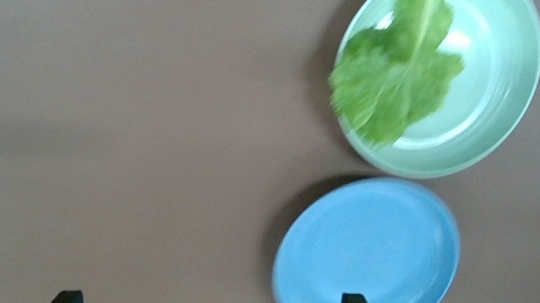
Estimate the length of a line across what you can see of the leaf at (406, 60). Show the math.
True size ≈ 13.6 cm
Edges: (347, 123), (452, 12)
Size in the image = √((452 − 347)² + (123 − 12)²) = 153 px
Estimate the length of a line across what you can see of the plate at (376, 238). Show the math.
True size ≈ 19.9 cm
Edges: (275, 265), (458, 252)
Size in the image = √((458 − 275)² + (265 − 252)²) = 183 px
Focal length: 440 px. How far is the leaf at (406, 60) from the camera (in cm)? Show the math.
Depth = focal length × true size ÷ size in the image = 440 × 13.6 ÷ 153 = 39.1 cm
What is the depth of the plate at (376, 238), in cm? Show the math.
Depth = focal length × true size ÷ size in the image = 440 × 19.9 ÷ 183 = 47.8 cm
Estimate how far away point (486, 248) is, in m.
0.490
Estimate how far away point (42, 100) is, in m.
0.390
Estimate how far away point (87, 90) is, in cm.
39.2
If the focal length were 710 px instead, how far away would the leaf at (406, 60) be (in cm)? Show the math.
Depth = focal length × true size ÷ size in the image = 710 × 13.6 ÷ 153 = 63.1 cm
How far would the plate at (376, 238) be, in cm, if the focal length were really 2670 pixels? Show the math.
Depth = focal length × true size ÷ size in the image = 2670 × 19.9 ÷ 183 = 290.3 cm
